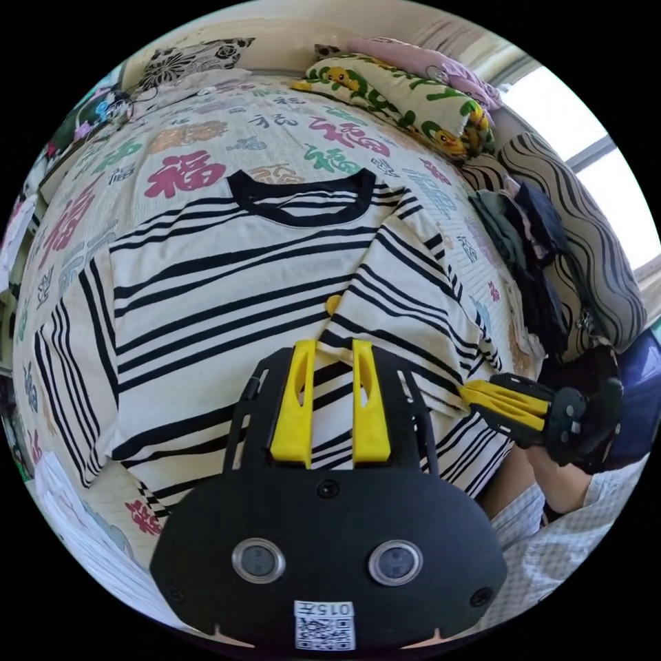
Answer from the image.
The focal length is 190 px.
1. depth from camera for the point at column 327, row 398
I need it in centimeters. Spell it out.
Seventeen centimetres.
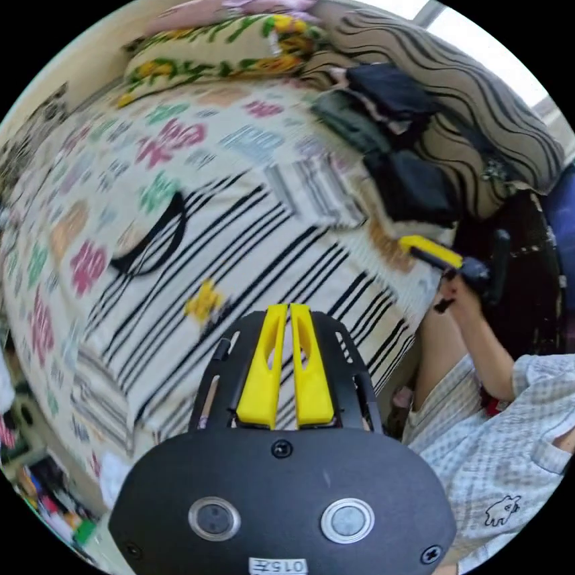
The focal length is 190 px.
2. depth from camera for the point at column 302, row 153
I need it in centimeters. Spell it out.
Forty-five centimetres.
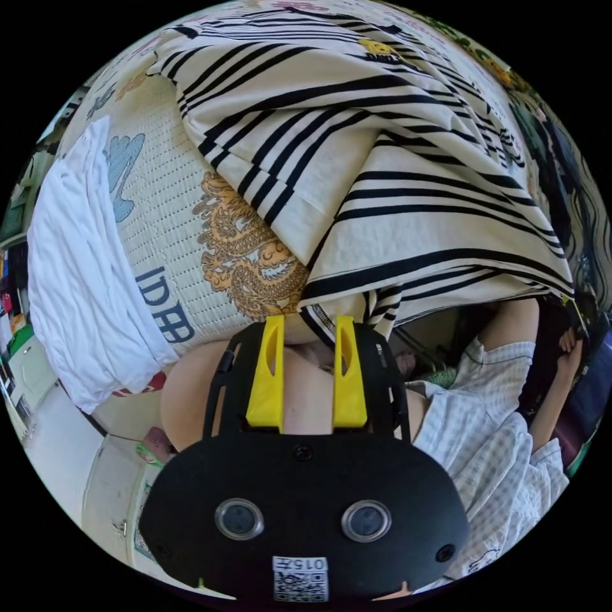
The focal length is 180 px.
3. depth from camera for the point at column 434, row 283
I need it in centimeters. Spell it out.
Nineteen centimetres.
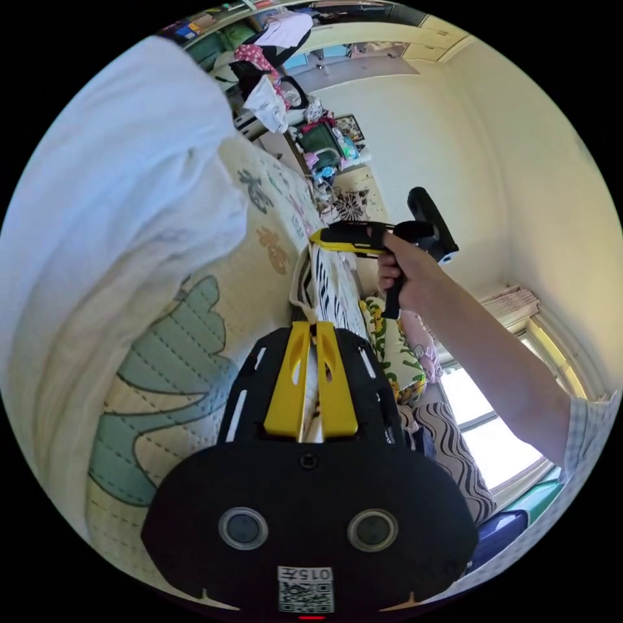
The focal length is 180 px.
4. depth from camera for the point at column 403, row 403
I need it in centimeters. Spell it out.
One hundred forty-four centimetres.
